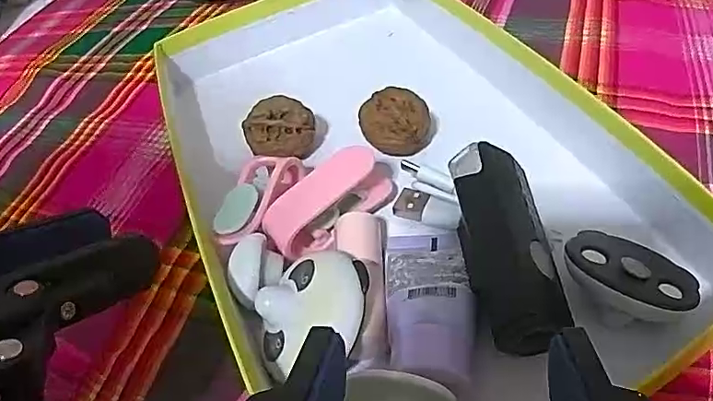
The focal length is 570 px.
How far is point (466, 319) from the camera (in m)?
0.16
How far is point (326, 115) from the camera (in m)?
0.27
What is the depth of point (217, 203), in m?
0.22
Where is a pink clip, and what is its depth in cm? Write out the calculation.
Pixel: (351, 180)
Edges: (275, 244), (378, 163)
Apparent span = sqrt((378 - 275)^2 + (244 - 163)^2) = 131 px
Real span: about 4.7 cm
Distance from the camera = focal length * real span / apparent span = 570 * 4.7 / 131 = 20.5 cm
